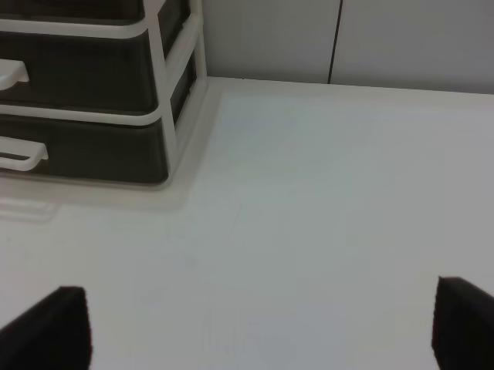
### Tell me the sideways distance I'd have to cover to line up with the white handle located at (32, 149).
left by 220 mm

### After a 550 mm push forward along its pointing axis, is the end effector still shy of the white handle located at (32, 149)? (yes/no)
no

